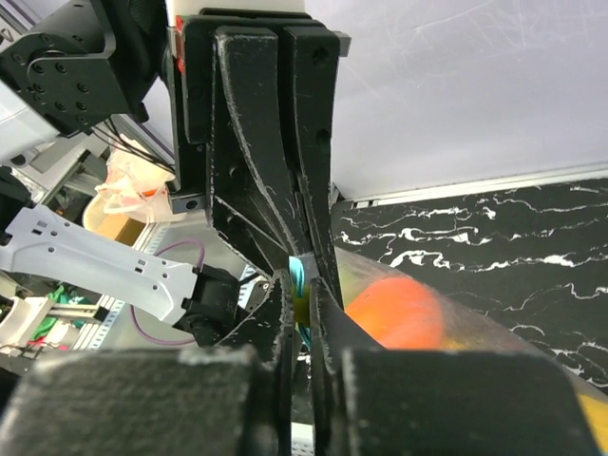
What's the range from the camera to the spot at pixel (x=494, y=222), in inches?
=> About 18.3 in.
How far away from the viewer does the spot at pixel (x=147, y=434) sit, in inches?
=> About 1.1 in.
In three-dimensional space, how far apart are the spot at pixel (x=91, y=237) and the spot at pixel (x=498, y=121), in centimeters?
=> About 50.1 cm.
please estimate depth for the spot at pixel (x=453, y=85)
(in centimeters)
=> About 45.5 cm.
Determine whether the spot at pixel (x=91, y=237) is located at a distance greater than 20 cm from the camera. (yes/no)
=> Yes.
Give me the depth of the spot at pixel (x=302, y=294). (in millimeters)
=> About 152 mm.
